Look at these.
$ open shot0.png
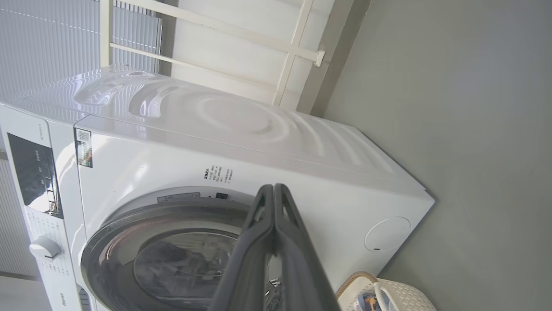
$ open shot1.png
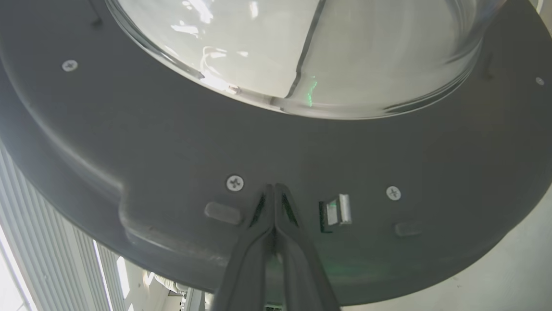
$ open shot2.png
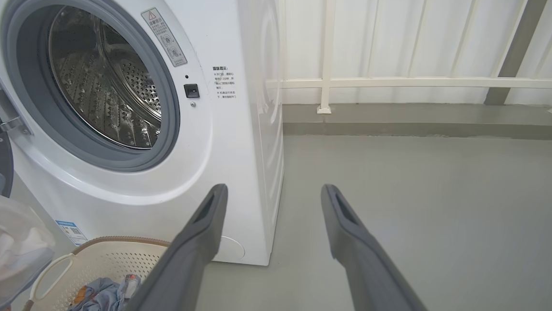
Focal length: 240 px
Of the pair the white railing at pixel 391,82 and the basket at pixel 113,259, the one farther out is the white railing.
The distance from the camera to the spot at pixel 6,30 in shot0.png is 92.3 cm.
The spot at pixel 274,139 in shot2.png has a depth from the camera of 59.4 cm.
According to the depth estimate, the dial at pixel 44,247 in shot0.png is 42.7 cm from the camera.
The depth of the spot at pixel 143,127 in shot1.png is 11.5 cm.
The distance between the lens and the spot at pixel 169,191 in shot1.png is 10.4 cm.
